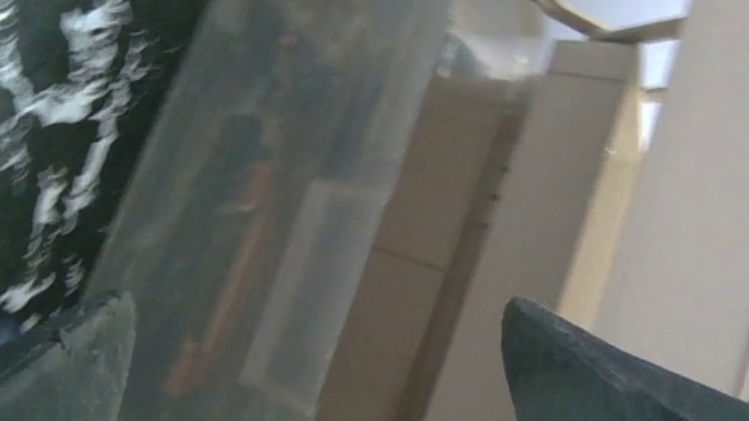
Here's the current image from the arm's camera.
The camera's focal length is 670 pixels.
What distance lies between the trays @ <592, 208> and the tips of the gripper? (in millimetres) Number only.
237

